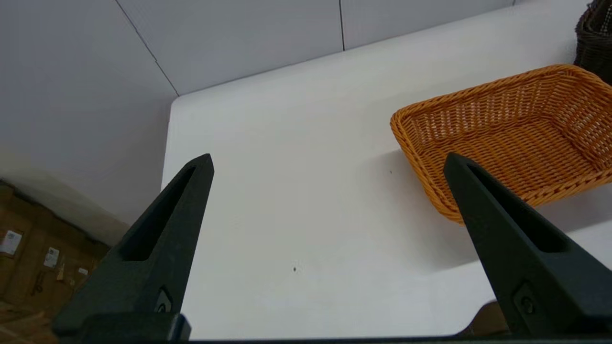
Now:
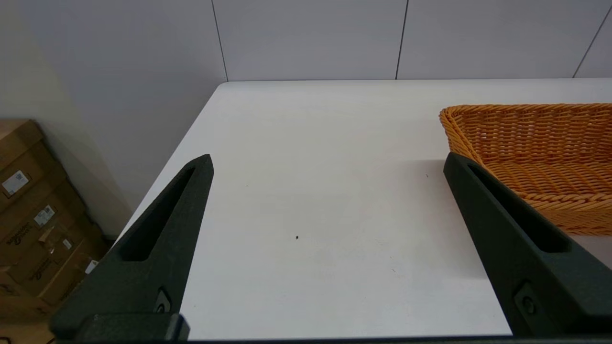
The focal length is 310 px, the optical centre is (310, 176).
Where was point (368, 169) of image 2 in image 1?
[338, 178]
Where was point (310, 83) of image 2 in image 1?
[260, 78]
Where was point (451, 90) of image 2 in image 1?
[399, 52]
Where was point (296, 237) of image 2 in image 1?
[293, 268]
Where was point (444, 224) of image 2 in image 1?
[411, 221]
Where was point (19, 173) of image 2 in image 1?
[9, 233]
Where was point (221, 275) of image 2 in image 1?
[243, 321]
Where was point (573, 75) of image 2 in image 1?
[513, 3]
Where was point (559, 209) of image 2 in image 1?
hidden
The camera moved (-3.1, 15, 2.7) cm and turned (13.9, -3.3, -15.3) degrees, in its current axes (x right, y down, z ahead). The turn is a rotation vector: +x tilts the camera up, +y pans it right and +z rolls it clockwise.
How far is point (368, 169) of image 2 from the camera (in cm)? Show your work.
In image 1: (338, 178)
Lens distortion: small
With the camera's turn undone = (338, 178) rotated by (-13.9, 3.3, 15.3) degrees = (345, 264)
Disparity in y = 264 - 169 = 95 px
Pixels from centre = 264 - 176 = 88 px
Depth = (focal length · move down - pixels from centre · move ahead) / disparity = (310 · 15 - 88 · 2.7) / 95 = (4650 - 237.6) / 95 = 4412.4 / 95 = 46.4 cm
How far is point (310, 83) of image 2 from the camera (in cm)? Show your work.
In image 1: (260, 78)
Lens distortion: small
With the camera's turn undone = (260, 78) rotated by (-13.9, 3.3, 15.3) degrees = (296, 149)
Disparity in y = 149 - 83 = 66 px
Pixels from centre = 149 - 176 = -27 px
Depth = (focal length · move down - pixels from centre · move ahead) / disparity = (310 · 15 - (-27) · 2.7) / 66 = (4650 - (-72.9)) / 66 = 4722.9 / 66 = 71.6 cm
